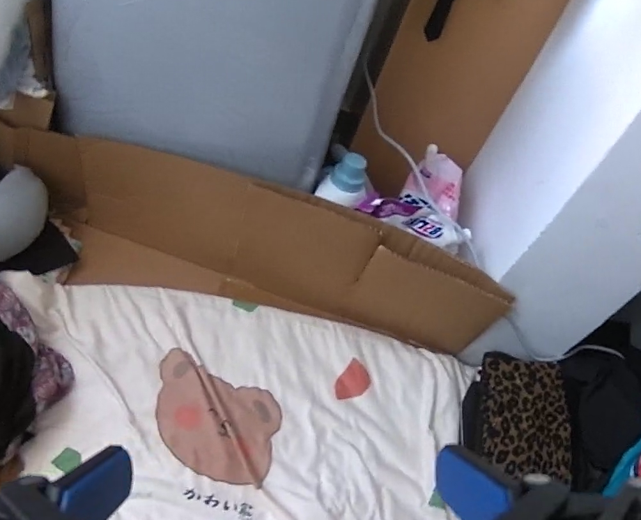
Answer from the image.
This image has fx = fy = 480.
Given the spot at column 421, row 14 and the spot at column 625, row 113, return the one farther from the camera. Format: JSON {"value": "spot at column 421, row 14"}
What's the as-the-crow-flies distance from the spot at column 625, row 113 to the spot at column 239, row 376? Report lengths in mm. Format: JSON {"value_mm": 611}
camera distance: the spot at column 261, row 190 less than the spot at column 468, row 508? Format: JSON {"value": false}
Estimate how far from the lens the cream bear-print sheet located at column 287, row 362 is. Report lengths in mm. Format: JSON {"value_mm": 682}
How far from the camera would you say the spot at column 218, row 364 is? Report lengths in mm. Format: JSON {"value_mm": 653}
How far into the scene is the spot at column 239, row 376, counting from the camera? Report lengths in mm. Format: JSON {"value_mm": 650}
